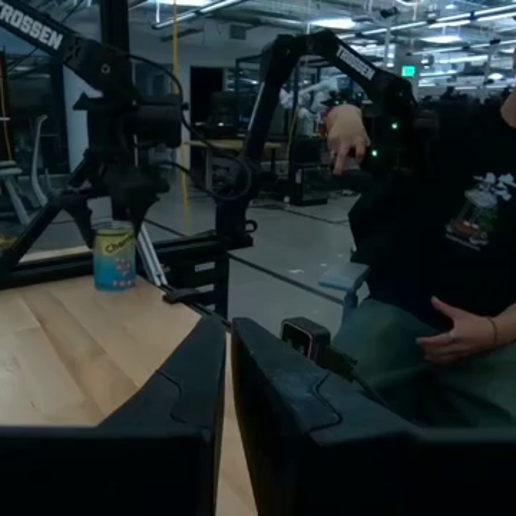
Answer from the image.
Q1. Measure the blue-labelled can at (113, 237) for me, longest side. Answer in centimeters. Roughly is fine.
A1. Roughly 10 centimeters.

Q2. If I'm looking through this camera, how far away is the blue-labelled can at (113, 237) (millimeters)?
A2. The blue-labelled can at (113, 237) sits about 687 millimeters away.

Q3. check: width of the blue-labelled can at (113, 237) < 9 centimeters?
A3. Yep

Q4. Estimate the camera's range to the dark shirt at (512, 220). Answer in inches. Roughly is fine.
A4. Its depth is about 29 inches.

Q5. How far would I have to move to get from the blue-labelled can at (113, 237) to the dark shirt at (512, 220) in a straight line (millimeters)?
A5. They're about 631 millimeters apart.

